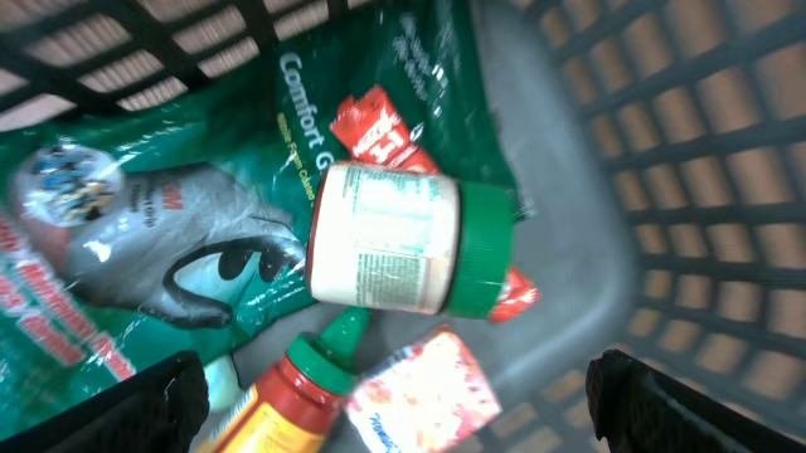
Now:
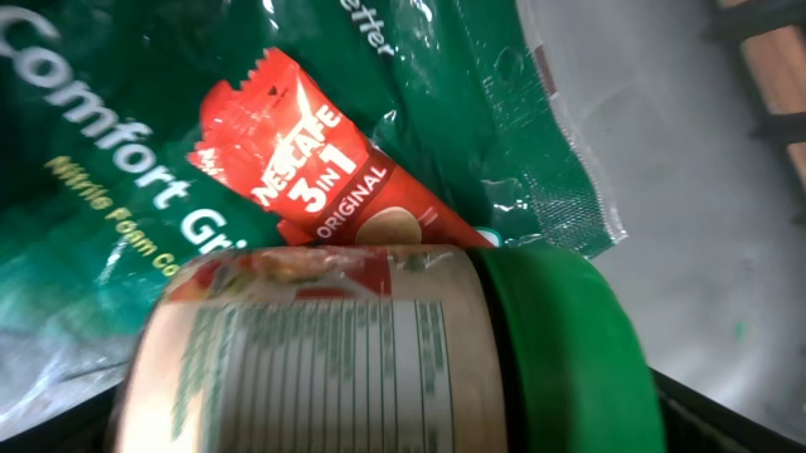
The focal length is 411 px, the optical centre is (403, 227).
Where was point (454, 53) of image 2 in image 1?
[453, 104]
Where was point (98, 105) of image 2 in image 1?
[304, 96]
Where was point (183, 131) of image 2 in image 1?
[331, 114]
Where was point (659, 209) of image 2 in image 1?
[552, 204]
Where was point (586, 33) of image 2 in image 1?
[518, 107]
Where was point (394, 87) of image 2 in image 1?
[425, 114]
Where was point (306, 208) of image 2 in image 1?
[376, 159]
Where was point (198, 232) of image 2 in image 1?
[321, 163]
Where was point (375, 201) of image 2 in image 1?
[408, 162]
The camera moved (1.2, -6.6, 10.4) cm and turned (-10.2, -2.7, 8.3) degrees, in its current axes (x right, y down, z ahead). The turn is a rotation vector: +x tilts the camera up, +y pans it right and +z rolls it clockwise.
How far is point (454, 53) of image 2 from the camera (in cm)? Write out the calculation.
Same point in image 1: (453, 104)
Lens distortion: small
Corrected for the turn = (453, 104) rotated by (10.2, 2.7, -8.3) degrees = (452, 10)
Parallax in y = 10 - 53 = -43 px
Pixels from centre = 10 - 227 = -217 px
Depth = (focal length * move down - pixels from centre * move ahead) / parallax = (411 * (-6.6) - (-217) * 10.4) / (-43) = (-2712.6 - (-2256.8)) / (-43) = -455.8 / (-43) = 10.6 cm
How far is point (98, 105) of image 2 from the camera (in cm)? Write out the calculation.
Same point in image 1: (304, 96)
Lens distortion: small
Corrected for the turn = (304, 96) rotated by (10.2, 2.7, -8.3) degrees = (293, 28)
Parallax in x = 293 - 98 = 195 px
Pixels from centre = 293 - 403 = -110 px
Depth = (focal length * move right - pixels from centre * move ahead) / parallax = (411 * 1.2 - (-110) * 10.4) / 195 = (493.2 - (-1144)) / 195 = 1637.2 / 195 = 8.4 cm
